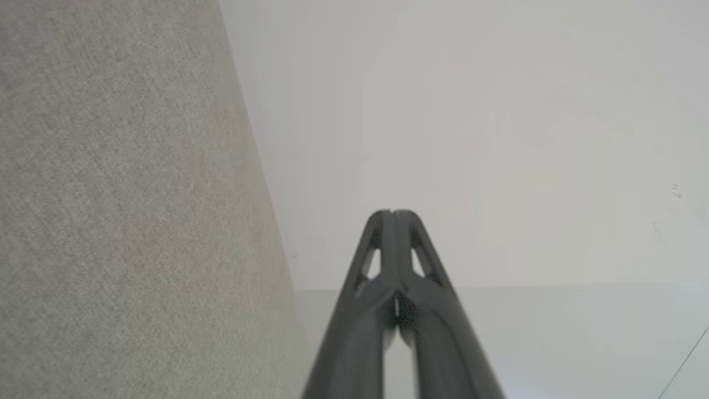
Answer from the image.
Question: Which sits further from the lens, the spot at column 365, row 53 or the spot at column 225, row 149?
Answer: The spot at column 365, row 53

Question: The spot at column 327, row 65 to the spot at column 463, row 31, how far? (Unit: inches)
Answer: 7.2 inches

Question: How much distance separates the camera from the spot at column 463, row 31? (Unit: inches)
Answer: 19.3 inches

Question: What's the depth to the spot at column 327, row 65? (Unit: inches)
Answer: 21.7 inches

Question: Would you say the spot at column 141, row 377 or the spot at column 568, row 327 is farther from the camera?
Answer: The spot at column 568, row 327

